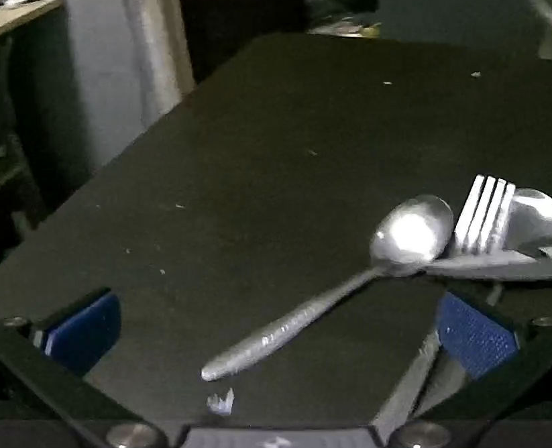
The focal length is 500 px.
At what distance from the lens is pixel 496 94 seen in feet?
1.242

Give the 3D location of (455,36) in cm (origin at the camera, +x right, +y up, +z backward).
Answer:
(40.6, 41.4, -101.0)

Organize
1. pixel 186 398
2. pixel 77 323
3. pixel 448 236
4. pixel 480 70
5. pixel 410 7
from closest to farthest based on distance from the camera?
1. pixel 77 323
2. pixel 186 398
3. pixel 448 236
4. pixel 480 70
5. pixel 410 7

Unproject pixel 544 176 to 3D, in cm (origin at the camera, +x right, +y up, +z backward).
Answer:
(17.3, 2.7, -28.6)

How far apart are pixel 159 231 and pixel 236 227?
0.156 feet

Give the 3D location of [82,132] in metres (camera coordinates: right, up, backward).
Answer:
(-0.487, 0.223, -1.173)

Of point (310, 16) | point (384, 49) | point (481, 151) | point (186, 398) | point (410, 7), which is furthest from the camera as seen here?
point (310, 16)

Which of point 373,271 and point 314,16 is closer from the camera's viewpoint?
point 373,271

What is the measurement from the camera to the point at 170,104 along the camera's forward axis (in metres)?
1.032

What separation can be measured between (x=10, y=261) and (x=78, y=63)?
2.930 ft

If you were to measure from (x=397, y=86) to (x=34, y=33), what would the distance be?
3.233 ft

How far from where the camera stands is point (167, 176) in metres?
0.340

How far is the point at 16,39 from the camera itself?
1026 millimetres

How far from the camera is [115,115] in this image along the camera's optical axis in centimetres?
109.1

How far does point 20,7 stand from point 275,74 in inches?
31.03

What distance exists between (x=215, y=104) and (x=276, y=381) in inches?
11.15

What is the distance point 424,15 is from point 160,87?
61.2 cm

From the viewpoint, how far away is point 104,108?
1.090 m

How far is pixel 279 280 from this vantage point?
0.251 metres

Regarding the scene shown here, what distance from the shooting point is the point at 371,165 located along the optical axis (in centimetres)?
32.0

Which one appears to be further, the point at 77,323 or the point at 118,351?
the point at 118,351

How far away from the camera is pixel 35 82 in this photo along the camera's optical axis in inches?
44.83

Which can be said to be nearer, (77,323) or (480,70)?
(77,323)
